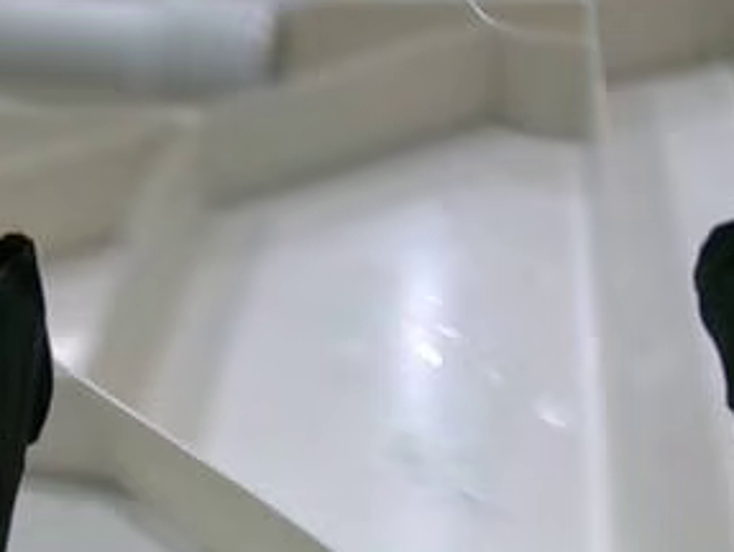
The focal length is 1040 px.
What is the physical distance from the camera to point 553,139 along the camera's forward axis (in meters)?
0.262

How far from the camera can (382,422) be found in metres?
0.197

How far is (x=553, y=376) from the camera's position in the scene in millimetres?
204

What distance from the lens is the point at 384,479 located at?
7.31 inches

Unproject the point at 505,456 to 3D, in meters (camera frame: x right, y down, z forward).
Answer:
(0.024, 0.032, 0.189)

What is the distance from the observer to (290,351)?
0.699 feet

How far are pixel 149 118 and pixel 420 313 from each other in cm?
8.4

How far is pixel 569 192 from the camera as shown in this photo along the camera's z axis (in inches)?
9.70

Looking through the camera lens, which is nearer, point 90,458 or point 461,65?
point 90,458

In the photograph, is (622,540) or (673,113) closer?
(622,540)

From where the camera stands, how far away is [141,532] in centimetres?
17.7

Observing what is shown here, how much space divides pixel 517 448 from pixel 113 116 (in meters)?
0.130

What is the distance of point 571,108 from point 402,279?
0.229 feet

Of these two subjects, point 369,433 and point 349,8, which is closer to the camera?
point 369,433

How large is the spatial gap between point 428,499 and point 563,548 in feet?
0.077

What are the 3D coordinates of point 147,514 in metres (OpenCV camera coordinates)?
(-0.039, 0.041, 0.180)

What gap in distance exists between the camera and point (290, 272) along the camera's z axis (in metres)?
0.232

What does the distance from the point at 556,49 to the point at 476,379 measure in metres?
0.101

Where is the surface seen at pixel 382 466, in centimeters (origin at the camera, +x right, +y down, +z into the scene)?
(0.2, 3.4, 18.8)

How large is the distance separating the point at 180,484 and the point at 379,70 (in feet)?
0.422

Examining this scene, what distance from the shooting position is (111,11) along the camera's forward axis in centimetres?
25.6
